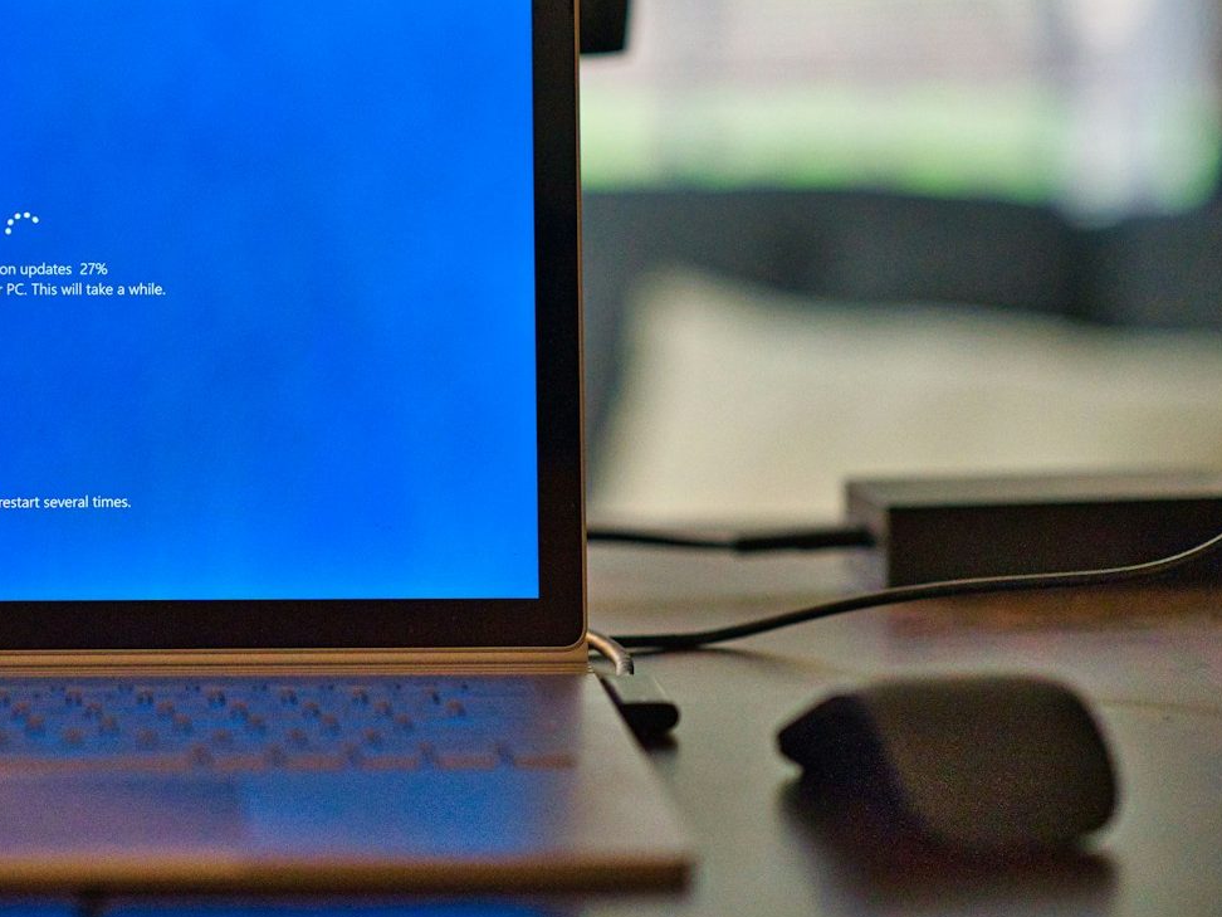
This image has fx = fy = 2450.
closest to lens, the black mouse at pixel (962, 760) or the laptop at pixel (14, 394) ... black mouse
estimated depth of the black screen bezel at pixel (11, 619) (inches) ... 27.0
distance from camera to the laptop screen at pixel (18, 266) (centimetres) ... 69.1
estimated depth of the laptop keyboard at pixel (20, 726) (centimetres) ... 62.7
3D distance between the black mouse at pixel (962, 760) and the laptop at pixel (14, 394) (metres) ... 0.275
